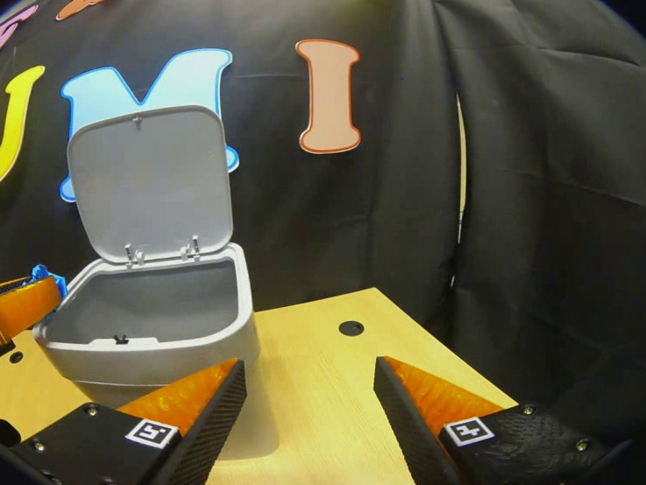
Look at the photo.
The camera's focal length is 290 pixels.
Q1. In this photo, does the spot at pixel (x=535, y=360) lie less than 1000 millimeters from the point the shot was taken from?
1. No
2. Yes
A1. 2. Yes

Q2. Is the spot at pixel (x=216, y=399) in excess of 38 millimeters from the lens?
1. Yes
2. No
A2. 1. Yes

Q3. What is the distance between the camera and the spot at pixel (x=252, y=226)?
1. 923 millimeters
2. 543 millimeters
A3. 2. 543 millimeters

Q4. How far does the camera sit from the spot at pixel (x=477, y=160)?
1. 380 millimeters
2. 600 millimeters
A4. 2. 600 millimeters

Q5. Tell me if the spot at pixel (x=153, y=301) is beyond 600 millimeters from the camera.
1. Yes
2. No
A5. 2. No

Q6. Compare the spot at pixel (x=312, y=478) with the spot at pixel (x=385, y=237): which one is closer to the camera?
1. the spot at pixel (x=385, y=237)
2. the spot at pixel (x=312, y=478)
A6. 2. the spot at pixel (x=312, y=478)

Q7. Compute the norm of the vector from the spot at pixel (x=216, y=399) to the spot at pixel (x=153, y=301).
1. 399 millimeters
2. 923 millimeters
3. 607 millimeters
4. 262 millimeters
A7. 4. 262 millimeters

